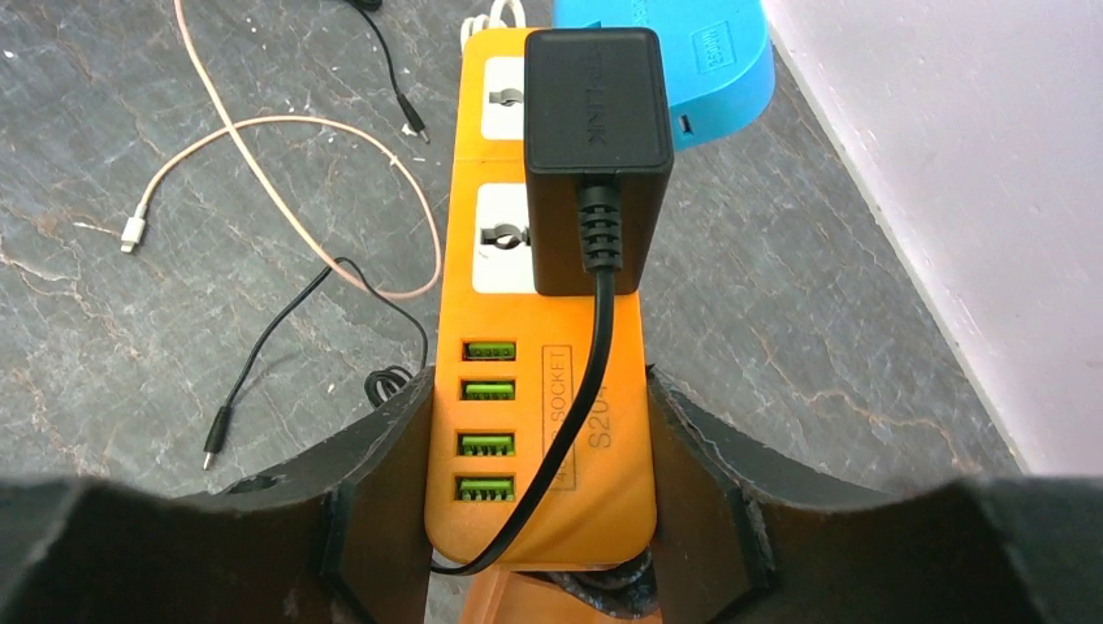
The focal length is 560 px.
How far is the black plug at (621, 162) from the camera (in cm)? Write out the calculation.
Physical span ≈ 2.5 cm
Edges: (526, 162), (673, 162)
Span in pixels = 673 − 526 = 147 px
Distance from the camera = focal length × physical span ÷ span in pixels = 560 × 2.5 ÷ 147 = 9.5 cm
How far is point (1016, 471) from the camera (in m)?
0.509
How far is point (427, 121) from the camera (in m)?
0.397
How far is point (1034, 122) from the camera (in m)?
0.412
